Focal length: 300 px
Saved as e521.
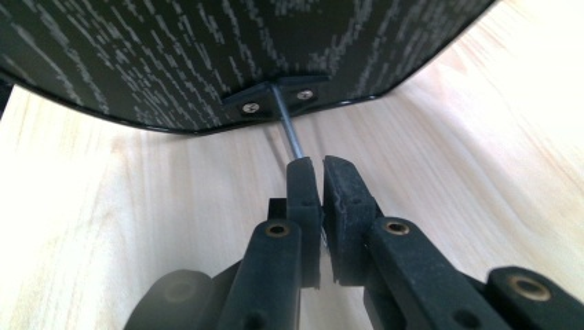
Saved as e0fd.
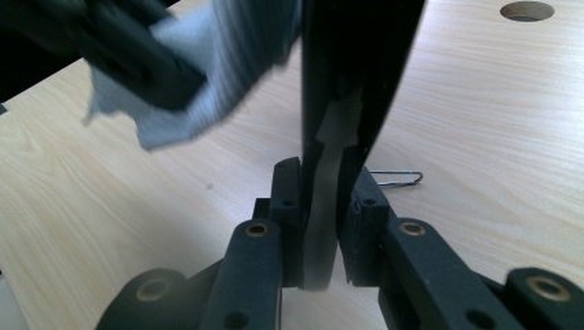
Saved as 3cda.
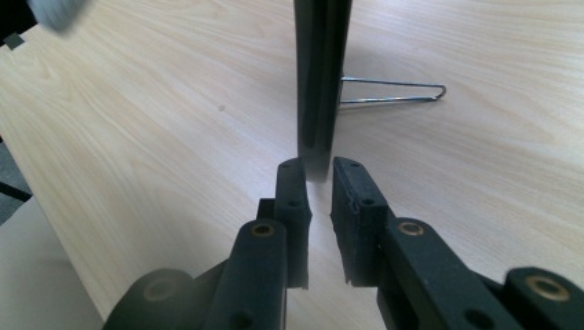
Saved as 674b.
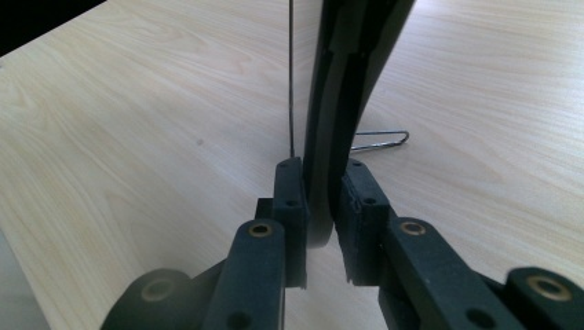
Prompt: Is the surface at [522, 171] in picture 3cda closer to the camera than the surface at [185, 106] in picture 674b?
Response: Yes.

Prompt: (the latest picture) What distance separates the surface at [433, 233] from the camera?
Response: Roughly 70 mm.

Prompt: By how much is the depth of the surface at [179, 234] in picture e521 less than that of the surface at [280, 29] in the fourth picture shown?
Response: 220 mm.

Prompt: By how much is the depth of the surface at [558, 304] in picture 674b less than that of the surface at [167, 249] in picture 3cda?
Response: 135 mm.

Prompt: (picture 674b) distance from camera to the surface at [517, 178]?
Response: Roughly 187 mm.

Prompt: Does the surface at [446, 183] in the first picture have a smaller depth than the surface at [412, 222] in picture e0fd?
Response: No.

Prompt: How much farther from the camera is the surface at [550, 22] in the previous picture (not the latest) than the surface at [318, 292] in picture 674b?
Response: 51 mm.

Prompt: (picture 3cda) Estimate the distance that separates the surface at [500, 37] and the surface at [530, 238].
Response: Roughly 155 mm.

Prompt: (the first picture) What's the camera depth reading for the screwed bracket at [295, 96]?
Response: Roughly 114 mm.

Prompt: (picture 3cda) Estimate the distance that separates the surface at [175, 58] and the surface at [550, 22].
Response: Roughly 318 mm.

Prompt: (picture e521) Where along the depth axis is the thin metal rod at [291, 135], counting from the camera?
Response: Roughly 114 mm.

